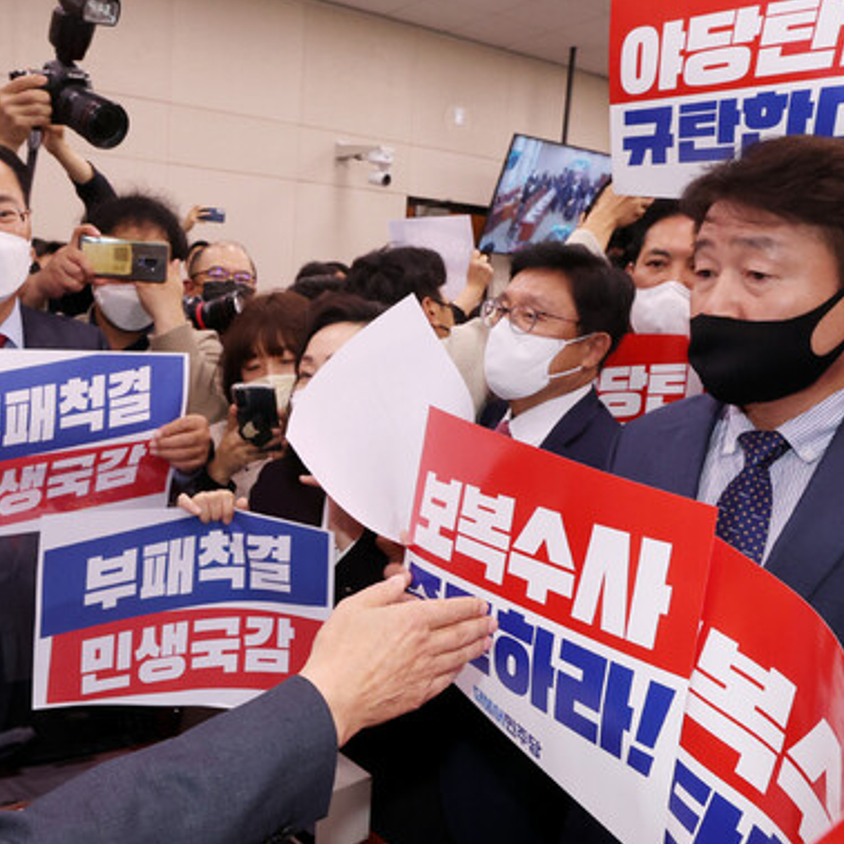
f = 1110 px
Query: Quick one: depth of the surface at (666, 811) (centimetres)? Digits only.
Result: 78.6
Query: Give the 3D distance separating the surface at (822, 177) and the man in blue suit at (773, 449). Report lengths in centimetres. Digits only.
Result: 28.8
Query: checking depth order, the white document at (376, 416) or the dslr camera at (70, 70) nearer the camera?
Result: white document
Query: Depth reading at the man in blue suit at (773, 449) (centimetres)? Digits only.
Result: 117.6
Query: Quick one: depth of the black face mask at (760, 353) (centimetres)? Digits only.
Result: 115.8
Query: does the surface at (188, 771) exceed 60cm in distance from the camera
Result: Yep.
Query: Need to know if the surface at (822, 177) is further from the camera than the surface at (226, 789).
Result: Yep.
